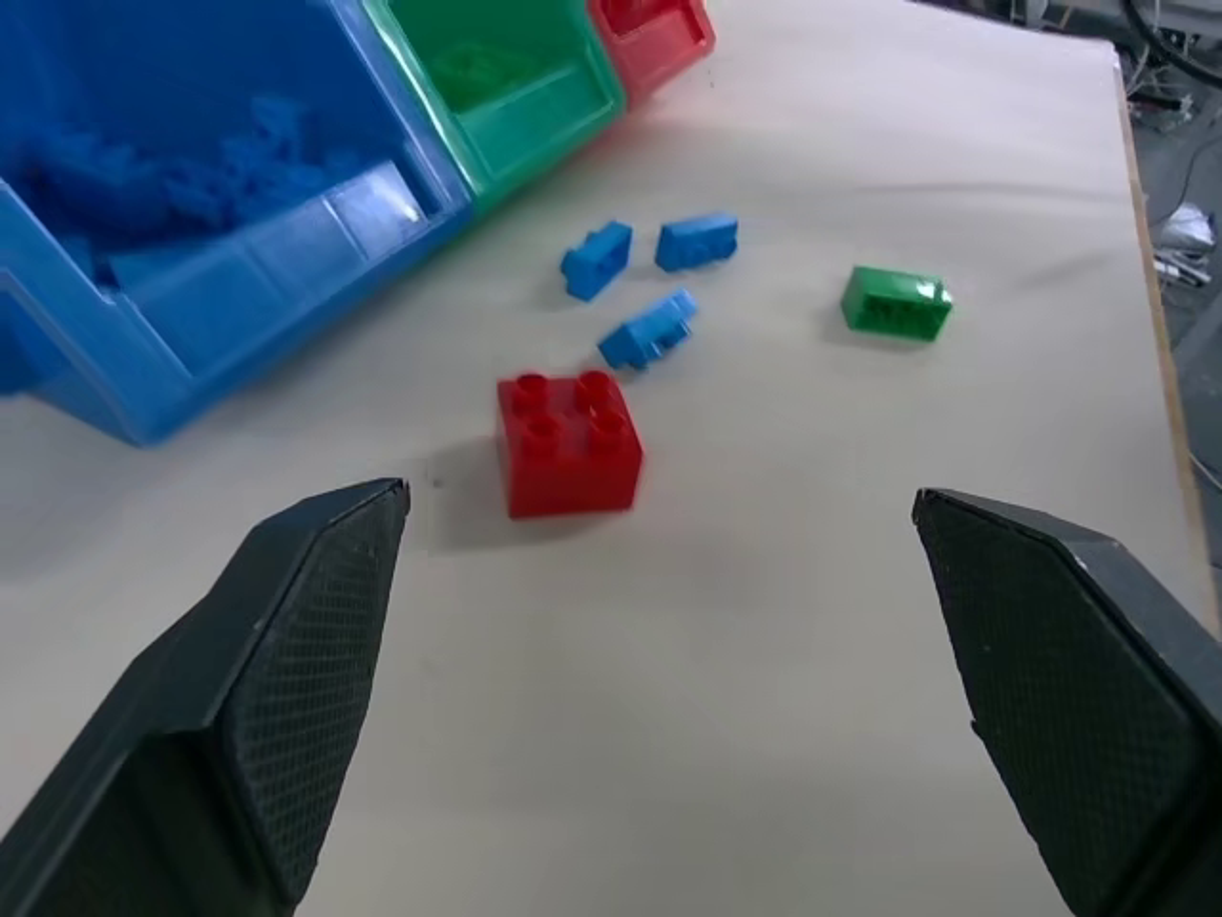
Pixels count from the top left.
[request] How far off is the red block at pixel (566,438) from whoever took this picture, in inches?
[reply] Approx. 7.0 in.
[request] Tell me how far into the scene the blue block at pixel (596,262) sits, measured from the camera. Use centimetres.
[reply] Approx. 24.8 cm.
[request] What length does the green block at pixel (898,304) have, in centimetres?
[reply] Approx. 3.5 cm.
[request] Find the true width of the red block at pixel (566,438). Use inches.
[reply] Approx. 1.3 in.
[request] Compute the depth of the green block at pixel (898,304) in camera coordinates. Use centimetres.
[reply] Approx. 25.5 cm.
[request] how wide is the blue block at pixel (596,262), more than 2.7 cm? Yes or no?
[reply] No.
